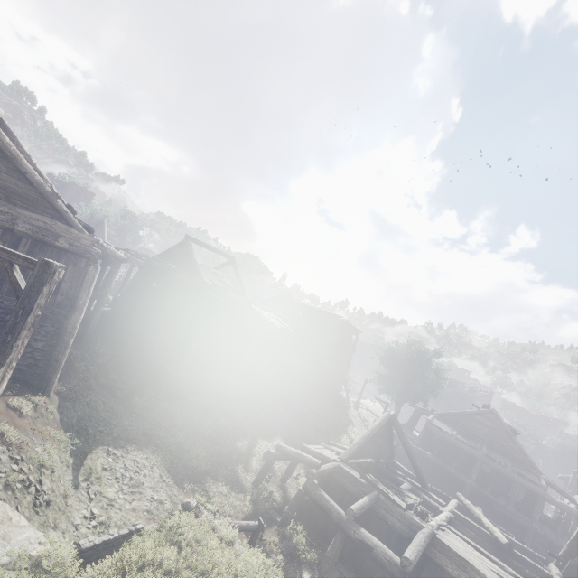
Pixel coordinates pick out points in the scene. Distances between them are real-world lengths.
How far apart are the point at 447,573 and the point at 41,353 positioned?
1690 cm

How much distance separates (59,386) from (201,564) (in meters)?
9.83

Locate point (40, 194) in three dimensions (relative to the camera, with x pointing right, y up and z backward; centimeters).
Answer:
(-828, 314, -962)

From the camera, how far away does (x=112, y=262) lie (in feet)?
52.5

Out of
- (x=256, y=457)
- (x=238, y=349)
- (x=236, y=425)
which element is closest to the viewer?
(x=256, y=457)

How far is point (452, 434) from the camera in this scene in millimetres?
25828

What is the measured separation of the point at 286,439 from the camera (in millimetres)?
21156

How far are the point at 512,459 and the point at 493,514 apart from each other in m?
4.76

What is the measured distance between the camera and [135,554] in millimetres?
5398

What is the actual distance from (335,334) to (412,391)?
13.9m

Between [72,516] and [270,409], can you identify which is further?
[270,409]

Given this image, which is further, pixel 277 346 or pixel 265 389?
pixel 277 346

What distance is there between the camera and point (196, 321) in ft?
68.6

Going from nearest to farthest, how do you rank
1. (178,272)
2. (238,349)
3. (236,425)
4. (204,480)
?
(204,480) < (236,425) < (178,272) < (238,349)

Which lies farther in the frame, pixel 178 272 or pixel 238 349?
pixel 238 349

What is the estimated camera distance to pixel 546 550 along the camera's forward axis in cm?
2548

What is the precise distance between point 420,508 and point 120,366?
1739 cm

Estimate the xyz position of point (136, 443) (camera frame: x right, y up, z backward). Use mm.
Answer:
(-6697, -6816, -12719)

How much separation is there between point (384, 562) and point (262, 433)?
36.4ft

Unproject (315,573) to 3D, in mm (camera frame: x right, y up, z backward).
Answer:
(1018, -10884, -11039)

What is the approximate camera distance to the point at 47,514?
7320 millimetres

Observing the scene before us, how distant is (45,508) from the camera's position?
737 cm

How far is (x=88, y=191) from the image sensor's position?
169 feet
